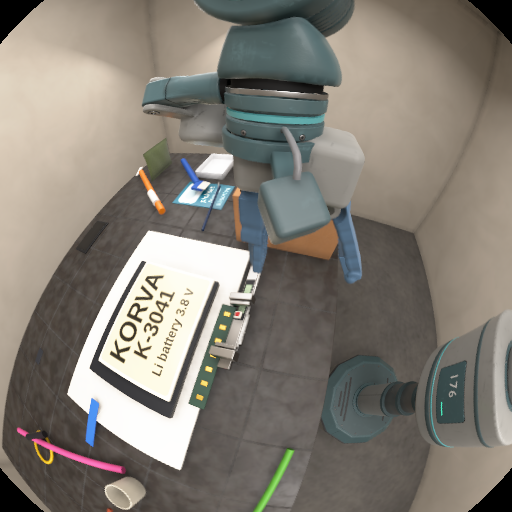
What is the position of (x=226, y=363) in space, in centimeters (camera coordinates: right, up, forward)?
(-6.3, -23.0, 38.3)

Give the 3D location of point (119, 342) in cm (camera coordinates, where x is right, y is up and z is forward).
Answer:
(-33.4, -21.2, 37.9)

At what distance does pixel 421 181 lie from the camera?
128.9 centimetres

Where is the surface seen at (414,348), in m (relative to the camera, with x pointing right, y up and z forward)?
(1.171, -0.683, 1.041)

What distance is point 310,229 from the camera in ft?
0.245

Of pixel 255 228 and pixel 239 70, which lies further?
pixel 255 228

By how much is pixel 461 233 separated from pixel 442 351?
4.524 ft

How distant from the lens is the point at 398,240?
1.666 m

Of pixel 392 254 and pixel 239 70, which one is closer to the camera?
pixel 239 70

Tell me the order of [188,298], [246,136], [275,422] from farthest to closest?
[188,298] > [275,422] > [246,136]

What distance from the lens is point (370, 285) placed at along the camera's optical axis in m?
1.370

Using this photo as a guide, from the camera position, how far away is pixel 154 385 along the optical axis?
331 millimetres

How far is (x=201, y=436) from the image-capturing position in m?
0.303

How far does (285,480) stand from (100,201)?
173.0 cm

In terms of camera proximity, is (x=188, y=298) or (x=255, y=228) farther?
(x=188, y=298)

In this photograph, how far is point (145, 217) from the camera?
70.4cm

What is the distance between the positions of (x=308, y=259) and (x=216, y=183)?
1.725 ft

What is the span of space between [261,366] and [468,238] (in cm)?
172.6

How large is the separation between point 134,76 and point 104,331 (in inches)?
69.31

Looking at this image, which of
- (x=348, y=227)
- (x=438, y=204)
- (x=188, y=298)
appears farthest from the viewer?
(x=438, y=204)

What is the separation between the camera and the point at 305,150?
98 millimetres

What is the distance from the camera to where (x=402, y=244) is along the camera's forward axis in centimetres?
163.6

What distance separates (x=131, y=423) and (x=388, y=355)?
56.72 inches
